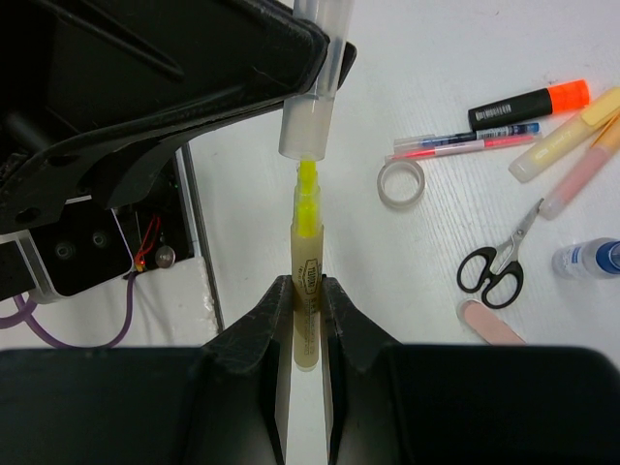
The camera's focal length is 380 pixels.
Suppose the cap at <312, 116> gets towed away from the pink eraser. Which side of the cap at <312, 116> is at the back, right or left?

Right

Switching this landscape shot to portrait by rotating it 90 degrees to the left, is the cap at <312, 116> above or below the blue-capped bottle at <586, 258>?

Below

Splitting the image with a vertical line between the pink eraser and the uncapped yellow highlighter at <308, 247>, is the uncapped yellow highlighter at <308, 247> in the right or left part?

Left

Reading the objects left to right like words in a sentence, does the blue-capped bottle at <586, 258> come before or after the uncapped yellow highlighter at <308, 247>?

After

Under the convention that brightness falls off with distance from the lens in a depth image, which object shows up more dimly, the blue-capped bottle at <586, 258> or the cap at <312, 116>?

The blue-capped bottle

